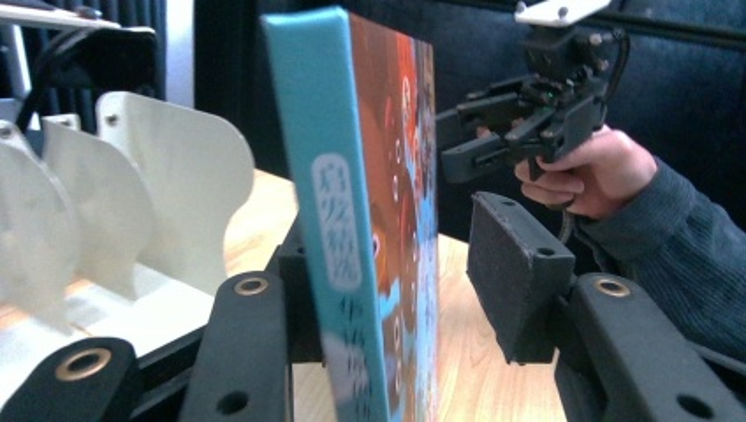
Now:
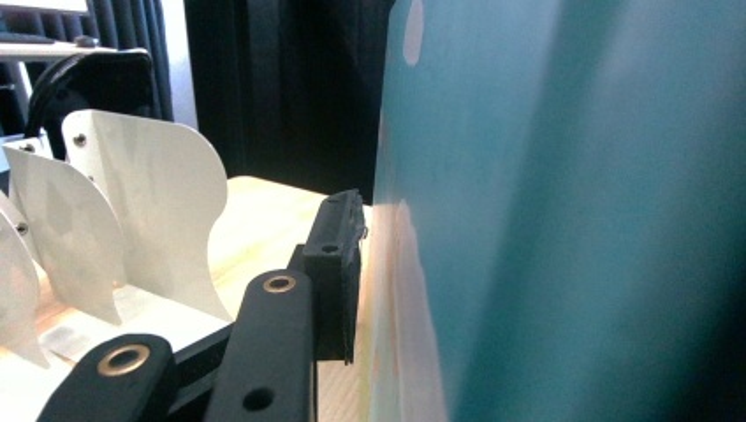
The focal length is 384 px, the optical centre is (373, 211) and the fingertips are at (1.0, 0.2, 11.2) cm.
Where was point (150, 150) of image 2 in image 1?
[174, 134]
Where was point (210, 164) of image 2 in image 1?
[237, 154]
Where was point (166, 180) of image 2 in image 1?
[187, 164]
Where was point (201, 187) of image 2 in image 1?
[224, 174]
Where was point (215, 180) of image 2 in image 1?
[241, 169]
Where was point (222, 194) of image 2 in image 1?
[247, 183]
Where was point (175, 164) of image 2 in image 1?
[198, 150]
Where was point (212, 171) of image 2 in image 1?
[238, 160]
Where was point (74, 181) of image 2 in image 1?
[106, 158]
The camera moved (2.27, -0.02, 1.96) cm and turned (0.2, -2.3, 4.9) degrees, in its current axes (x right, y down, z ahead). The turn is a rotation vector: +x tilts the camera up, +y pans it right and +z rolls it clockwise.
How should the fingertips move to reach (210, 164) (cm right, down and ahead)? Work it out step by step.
Same point in image 1: (237, 154)
Lens distortion: small
Corrected for the turn = (237, 154) rotated by (-0.2, 2.3, -4.9) degrees = (250, 167)
Shift in x = 250 − 210 = 40 px
Pixels from centre = 250 − 373 = -123 px
Depth = (focal length × move right − pixels from centre × move ahead) ÷ shift = (384 × 2.27 − (-123) × 1.96) ÷ 40 = (871.68 − (-241.08)) ÷ 40 = 1112.76 ÷ 40 = 27.8 cm
Right of the camera = (x − centre x) × depth ÷ focal length = (210 − 373) × 27.8 ÷ 384 = -11.8 cm
Down from the camera = (y − centre y) × depth ÷ focal length = (164 − 211) × 27.8 ÷ 384 = -3.4 cm
Offset = (right, down, depth) − fingertips = (-11.8, -3.4, 27.8) − (1.0, 0.2, 11.2) = (-12.8, -3.6, 16.6) cm
Between the fingers? no
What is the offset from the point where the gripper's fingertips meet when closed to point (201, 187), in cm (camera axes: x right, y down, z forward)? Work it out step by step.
Same point in image 1: (224, 174)
Lens distortion: small
Corrected for the turn = (224, 174) rotated by (-0.2, 2.3, -4.9) degrees = (239, 188)
Shift in x = 239 − 201 = 38 px
Pixels from centre = 239 − 373 = -134 px
Depth = (focal length × move right − pixels from centre × move ahead) ÷ shift = (384 × 2.27 − (-134) × 1.96) ÷ 38 = (871.68 − (-262.64)) ÷ 38 = 1134.32 ÷ 38 = 29.9 cm
Right of the camera = (x − centre x) × depth ÷ focal length = (201 − 373) × 29.9 ÷ 384 = -13.4 cm
Down from the camera = (y − centre y) × depth ÷ focal length = (187 − 211) × 29.9 ÷ 384 = -1.9 cm
Offset = (right, down, depth) − fingertips = (-13.4, -1.9, 29.9) − (1.0, 0.2, 11.2) = (-14.4, -2.1, 18.7) cm
Between the fingers? no
